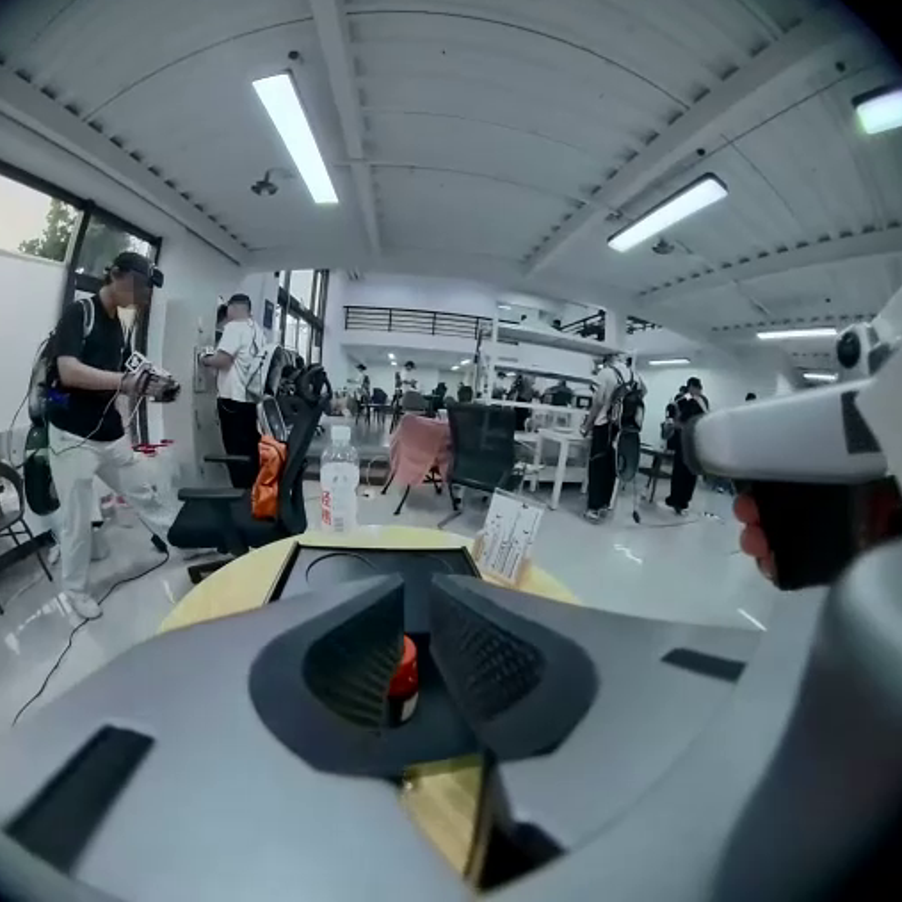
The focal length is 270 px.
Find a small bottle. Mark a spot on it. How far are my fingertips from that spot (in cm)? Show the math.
Where the fingertips would meet: pixel (436, 569), depth ≈ 11.0 cm
Small bottle: pixel (340, 458), depth ≈ 40.8 cm
Ahead = object depth - fingertip depth = 40.8 - 11.0 = 29.8 cm
Right of the fingertips ≈ -12.8 cm
Down from the fingertips ≈ -3.5 cm
Distance = √(ahead² + right² + down²) = √(29.8² + (-12.8)² + (-3.5)²) = 32.6 cm
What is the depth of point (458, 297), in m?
4.594
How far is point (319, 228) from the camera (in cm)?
245.3
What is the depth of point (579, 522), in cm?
225.1
